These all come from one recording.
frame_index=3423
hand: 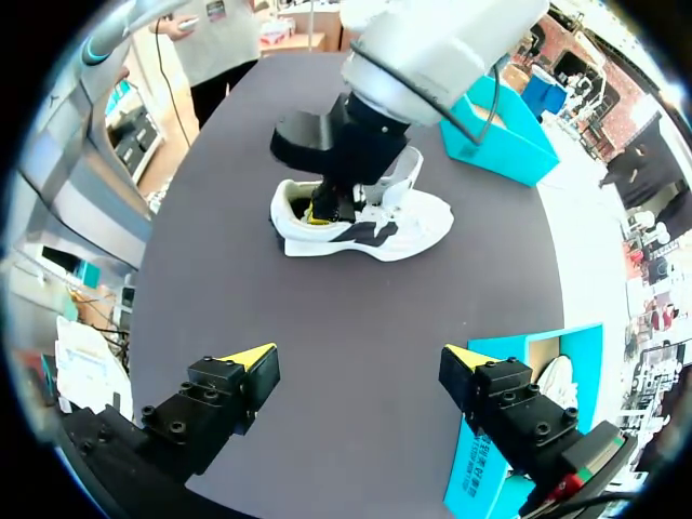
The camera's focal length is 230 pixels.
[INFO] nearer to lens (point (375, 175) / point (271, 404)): Point (375, 175)
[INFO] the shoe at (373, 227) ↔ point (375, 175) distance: 0.104 meters
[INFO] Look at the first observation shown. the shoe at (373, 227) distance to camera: 0.308 meters
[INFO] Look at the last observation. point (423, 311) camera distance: 0.355 meters
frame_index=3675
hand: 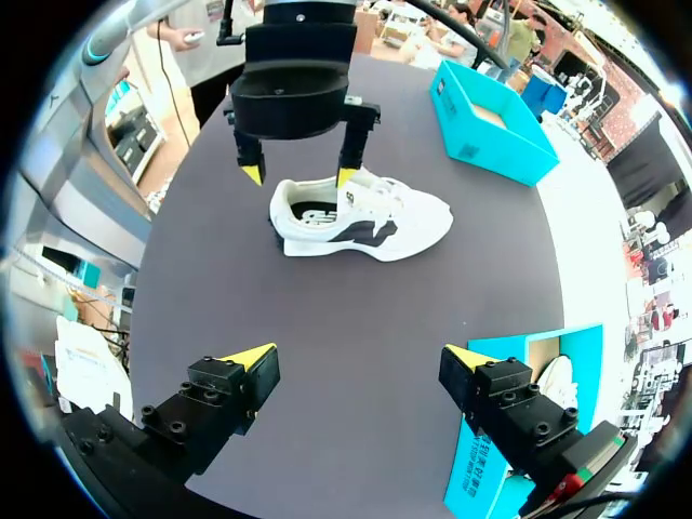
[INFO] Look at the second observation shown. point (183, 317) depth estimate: 0.295 meters
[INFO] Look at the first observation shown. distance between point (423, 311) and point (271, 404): 0.283 meters
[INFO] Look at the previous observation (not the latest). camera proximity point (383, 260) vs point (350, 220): Point (350, 220)
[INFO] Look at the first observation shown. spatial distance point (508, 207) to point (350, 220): 0.455 meters
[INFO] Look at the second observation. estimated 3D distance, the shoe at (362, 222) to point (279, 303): 0.174 meters
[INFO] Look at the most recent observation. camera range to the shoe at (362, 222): 0.293 meters
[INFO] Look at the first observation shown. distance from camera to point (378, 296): 0.353 meters
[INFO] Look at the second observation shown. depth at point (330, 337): 0.325 meters
